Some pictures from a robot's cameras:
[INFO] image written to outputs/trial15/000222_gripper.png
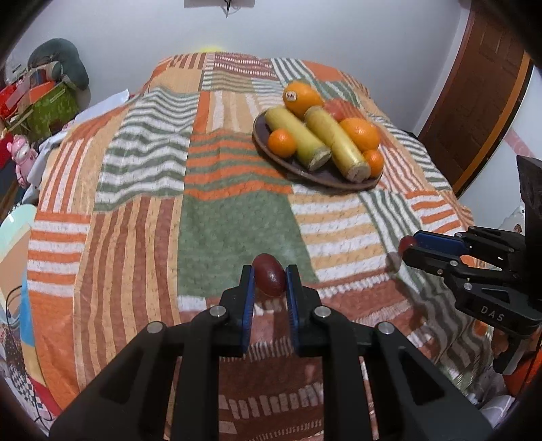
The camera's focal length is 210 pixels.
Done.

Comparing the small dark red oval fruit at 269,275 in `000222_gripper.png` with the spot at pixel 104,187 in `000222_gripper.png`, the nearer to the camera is the small dark red oval fruit at 269,275 in `000222_gripper.png`.
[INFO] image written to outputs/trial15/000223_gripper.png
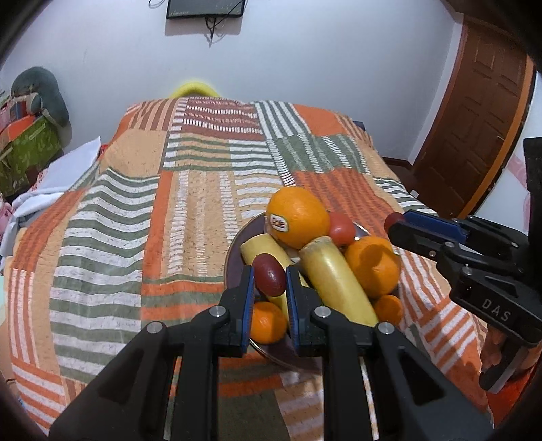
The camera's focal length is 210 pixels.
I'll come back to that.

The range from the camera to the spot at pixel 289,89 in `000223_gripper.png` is 113.6 centimetres.
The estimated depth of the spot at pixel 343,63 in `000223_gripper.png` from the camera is 103.7 centimetres.
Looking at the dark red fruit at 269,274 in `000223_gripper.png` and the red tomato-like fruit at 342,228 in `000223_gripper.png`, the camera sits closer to the dark red fruit.
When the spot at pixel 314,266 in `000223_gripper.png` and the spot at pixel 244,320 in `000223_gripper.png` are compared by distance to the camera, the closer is the spot at pixel 244,320 in `000223_gripper.png`.
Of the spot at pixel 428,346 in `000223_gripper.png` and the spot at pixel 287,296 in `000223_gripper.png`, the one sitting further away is the spot at pixel 428,346 in `000223_gripper.png`.
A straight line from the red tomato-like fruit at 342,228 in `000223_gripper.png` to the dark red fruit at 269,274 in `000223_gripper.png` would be 12.3 centimetres long.
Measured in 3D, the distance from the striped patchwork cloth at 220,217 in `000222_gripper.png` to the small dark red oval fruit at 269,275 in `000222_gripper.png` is 8.9 centimetres.
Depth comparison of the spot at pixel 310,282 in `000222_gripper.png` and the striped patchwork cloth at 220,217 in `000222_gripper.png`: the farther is the striped patchwork cloth at 220,217 in `000222_gripper.png`.
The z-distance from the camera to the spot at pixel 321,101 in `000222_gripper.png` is 25.8 centimetres.
